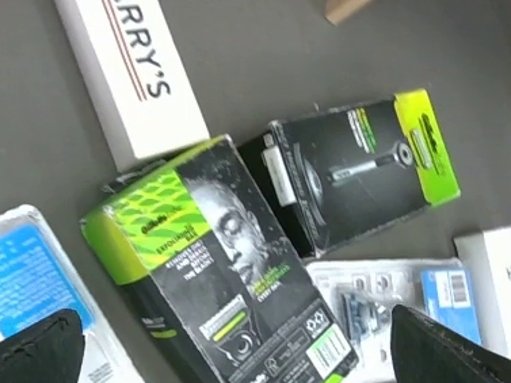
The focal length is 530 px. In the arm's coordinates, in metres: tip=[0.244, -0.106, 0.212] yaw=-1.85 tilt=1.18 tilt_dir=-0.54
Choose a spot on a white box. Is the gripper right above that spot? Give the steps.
White box: pixel (149, 115)
Going straight down, the gripper lands at: (61, 351)
Error right in the picture ≈ 0.035 m
Error up in the picture ≈ 0.146 m
Picture right, in the arm's axes = (cos(yaw), sin(yaw)) = (cos(-1.85), sin(-1.85)) = (-0.276, -0.961)
Picture up, in the arm's axes = (-sin(yaw), cos(yaw)) = (0.961, -0.276)
Move = error right × picture right + error up × picture up = 0.035 × (-0.276, -0.961) + 0.146 × (0.961, -0.276) = (0.131, -0.074) m
Target = tip + move = (0.244, -0.106) + (0.131, -0.074) = (0.375, -0.180) m
Length of the move = √(0.131² + (-0.074)²) = 0.150 m
Lined up (within 0.02 m)? 0.150 ≥ 0.02, so no
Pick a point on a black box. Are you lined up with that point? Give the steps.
Black box: pixel (191, 241)
Going straight down, the gripper lands at: (61, 351)
Error right in the picture ≈ 0.057 m
Error up in the picture ≈ 0.063 m
Picture right, in the arm's axes = (cos(yaw), sin(yaw)) = (cos(-1.85), sin(-1.85)) = (-0.276, -0.961)
Picture up, in the arm's axes = (-sin(yaw), cos(yaw)) = (0.961, -0.276)
Move = error right × picture right + error up × picture up = 0.057 × (-0.276, -0.961) + 0.063 × (0.961, -0.276) = (0.045, -0.072) m
Target = tip + move = (0.244, -0.106) + (0.045, -0.072) = (0.289, -0.178) m
Length of the move = √(0.045² + (-0.072)²) = 0.085 m
Lined up (within 0.02 m)? 0.085 ≥ 0.02, so no
